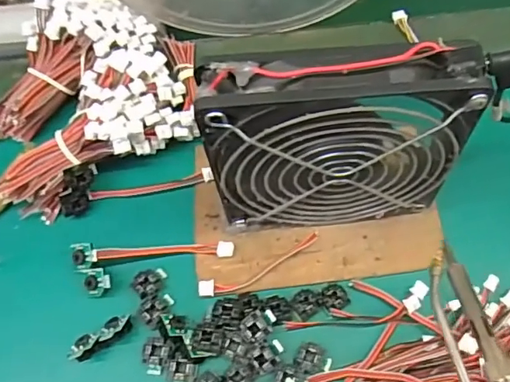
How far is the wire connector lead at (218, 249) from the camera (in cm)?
27.6
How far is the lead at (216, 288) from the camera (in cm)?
27.8
